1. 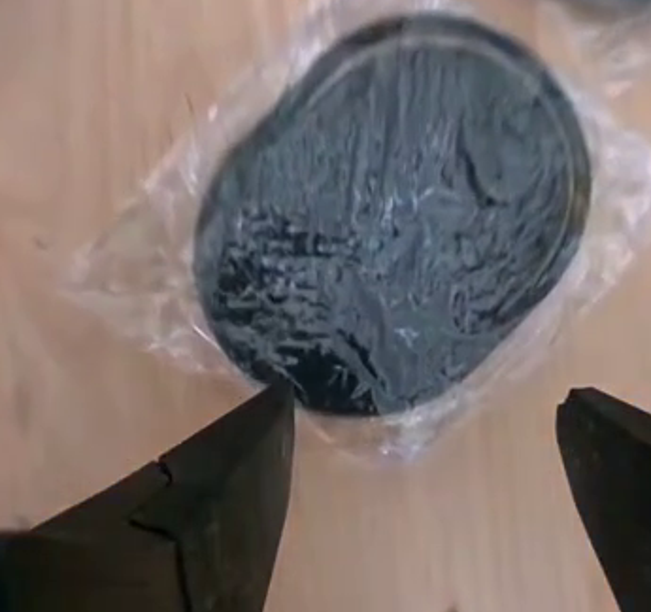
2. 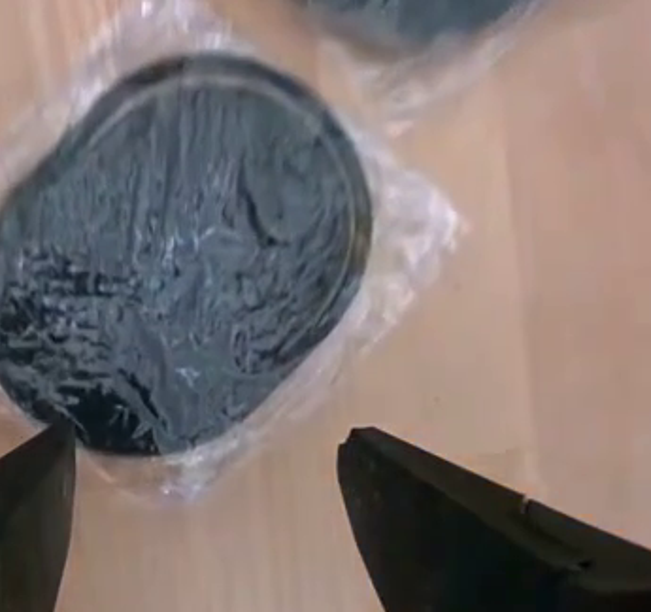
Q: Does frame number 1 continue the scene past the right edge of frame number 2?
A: no
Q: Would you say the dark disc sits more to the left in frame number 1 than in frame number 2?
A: no
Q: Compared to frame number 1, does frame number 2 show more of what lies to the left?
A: no
